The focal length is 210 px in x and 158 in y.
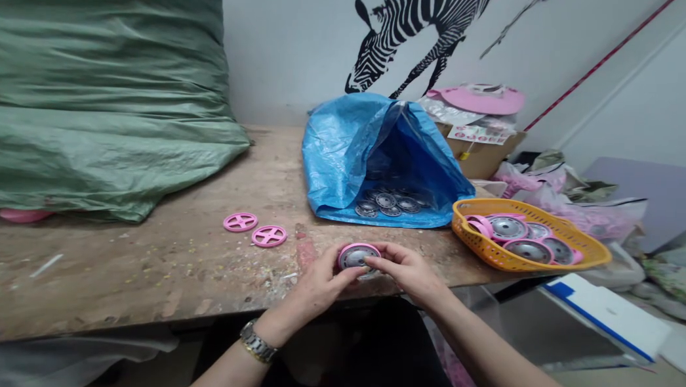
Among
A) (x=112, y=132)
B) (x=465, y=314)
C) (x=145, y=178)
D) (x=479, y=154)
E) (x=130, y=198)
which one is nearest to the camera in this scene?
(x=465, y=314)

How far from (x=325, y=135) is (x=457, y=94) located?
0.77 meters

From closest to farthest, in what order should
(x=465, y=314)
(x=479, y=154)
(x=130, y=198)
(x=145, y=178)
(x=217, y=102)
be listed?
1. (x=465, y=314)
2. (x=130, y=198)
3. (x=145, y=178)
4. (x=217, y=102)
5. (x=479, y=154)

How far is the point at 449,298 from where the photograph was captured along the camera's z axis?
23.7 centimetres

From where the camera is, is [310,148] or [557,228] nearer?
[557,228]

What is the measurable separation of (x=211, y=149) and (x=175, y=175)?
0.15m

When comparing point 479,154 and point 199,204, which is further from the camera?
point 479,154

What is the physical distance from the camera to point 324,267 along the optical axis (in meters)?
0.26

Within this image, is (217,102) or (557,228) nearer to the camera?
(557,228)

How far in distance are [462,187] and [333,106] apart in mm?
585

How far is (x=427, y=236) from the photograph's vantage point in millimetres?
474

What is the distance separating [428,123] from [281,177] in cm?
45.5

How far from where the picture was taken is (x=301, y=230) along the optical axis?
17.52 inches

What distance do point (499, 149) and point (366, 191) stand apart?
972mm

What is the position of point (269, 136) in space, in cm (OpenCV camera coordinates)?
(-36.7, -37.0, 106.0)

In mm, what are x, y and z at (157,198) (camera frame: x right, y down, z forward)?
(-421, 14, 463)

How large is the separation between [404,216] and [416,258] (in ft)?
0.85

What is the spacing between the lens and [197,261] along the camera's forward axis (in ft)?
1.12

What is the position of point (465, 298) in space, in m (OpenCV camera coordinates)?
(0.409, 0.462, 0.666)

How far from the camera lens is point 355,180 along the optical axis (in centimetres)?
50.5

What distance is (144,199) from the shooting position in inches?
17.33

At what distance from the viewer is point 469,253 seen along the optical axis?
43.2 cm

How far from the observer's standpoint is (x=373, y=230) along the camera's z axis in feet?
1.53
